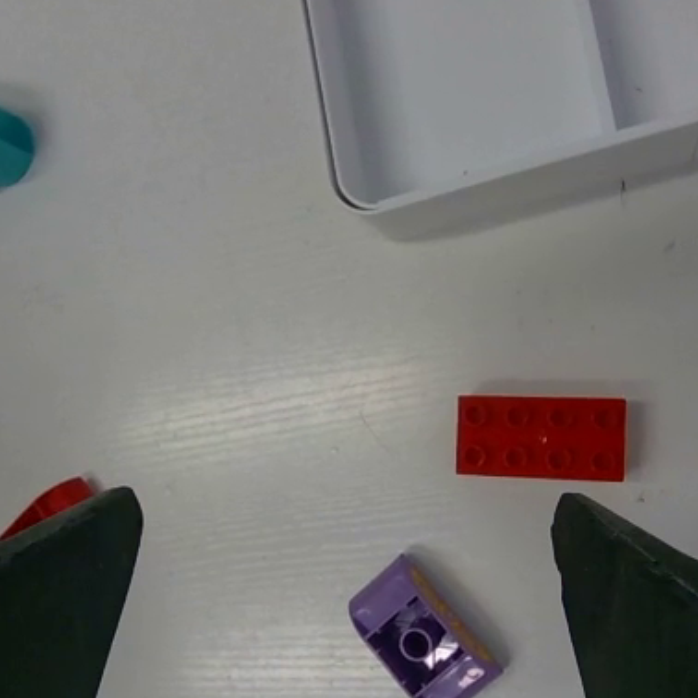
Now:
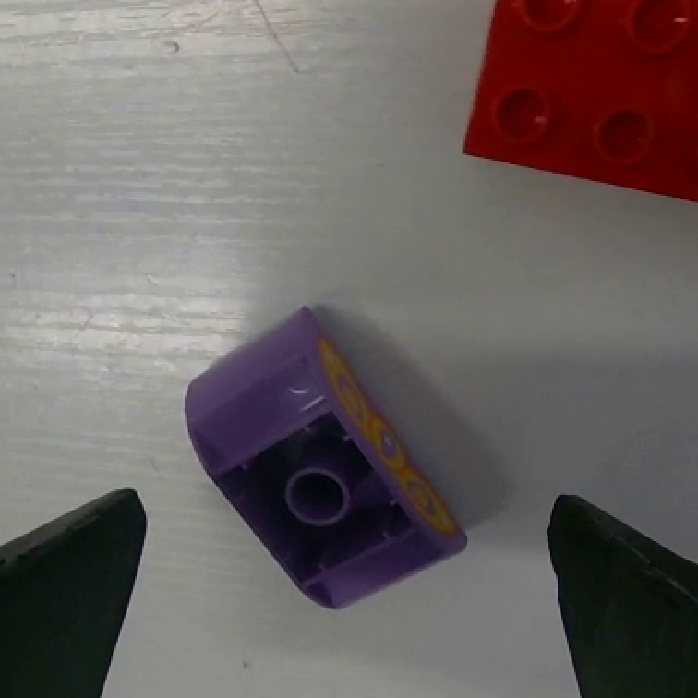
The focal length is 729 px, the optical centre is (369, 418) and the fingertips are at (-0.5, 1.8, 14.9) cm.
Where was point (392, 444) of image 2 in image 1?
[452, 616]
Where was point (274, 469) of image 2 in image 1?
[396, 632]
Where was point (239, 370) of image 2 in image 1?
[372, 583]
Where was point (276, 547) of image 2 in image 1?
[398, 676]
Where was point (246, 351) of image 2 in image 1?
[376, 576]
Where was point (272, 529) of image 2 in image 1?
[395, 666]
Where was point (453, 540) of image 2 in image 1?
[493, 668]
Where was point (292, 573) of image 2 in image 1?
[408, 691]
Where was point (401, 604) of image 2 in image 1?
out of view
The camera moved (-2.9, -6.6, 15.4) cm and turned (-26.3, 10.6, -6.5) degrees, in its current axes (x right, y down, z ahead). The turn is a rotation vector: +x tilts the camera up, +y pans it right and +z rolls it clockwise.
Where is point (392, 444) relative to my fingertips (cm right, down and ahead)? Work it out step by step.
Match in image 1: (452, 616)
Lens distortion: small
With the camera's turn undone = (452, 616) rotated by (26.3, -10.6, 6.5) degrees = (311, 275)
Disparity in y = 275 - 444 = -169 px
Pixels from centre = 275 - 418 = -143 px
Depth = (focal length · move down - pixels from centre · move ahead) / disparity = (729 · (-6.6) - (-143) · 15.4) / (-169) = (-4811.4 - (-2202.2)) / (-169) = -2609.2 / (-169) = 15.4 cm
Right of the camera = (x - centre x) · depth / focal length = (392 - 369) · 15.4 / 729 = 0.5 cm
Down from the camera = (y - centre y) · depth / focal length = (444 - 418) · 15.4 / 729 = 0.5 cm
Offset = (right, down, depth) - fingertips = (0.5, 0.5, 15.4) - (-0.5, 1.8, 14.9) = (1.0, -1.3, 0.5) cm
Between the fingers? maybe
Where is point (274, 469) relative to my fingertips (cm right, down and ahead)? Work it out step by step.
Match in image 1: (396, 632)
Lens distortion: small
With the camera's turn undone = (396, 632) rotated by (26.3, -10.6, 6.5) degrees = (254, 284)
Disparity in y = 284 - 469 = -185 px
Pixels from centre = 284 - 418 = -134 px
Depth = (focal length · move down - pixels from centre · move ahead) / disparity = (729 · (-6.6) - (-134) · 15.4) / (-185) = (-4811.4 - (-2063.6)) / (-185) = -2747.8 / (-185) = 14.9 cm
Right of the camera = (x - centre x) · depth / focal length = (274 - 369) · 14.9 / 729 = -1.9 cm
Down from the camera = (y - centre y) · depth / focal length = (469 - 418) · 14.9 / 729 = 1.0 cm
Offset = (right, down, depth) - fingertips = (-1.9, 1.0, 14.9) - (-0.5, 1.8, 14.9) = (-1.4, -0.8, 0.0) cm
Between the fingers? maybe
